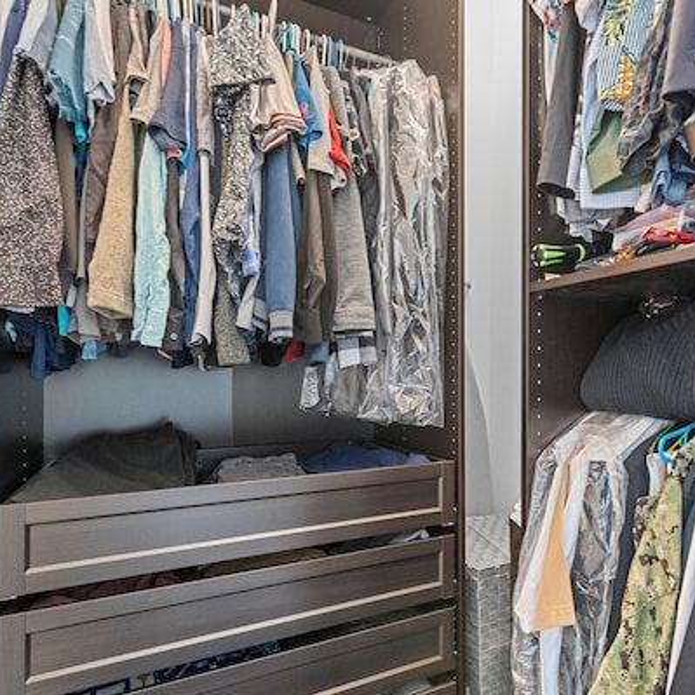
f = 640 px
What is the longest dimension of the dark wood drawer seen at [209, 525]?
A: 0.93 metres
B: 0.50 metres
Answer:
A
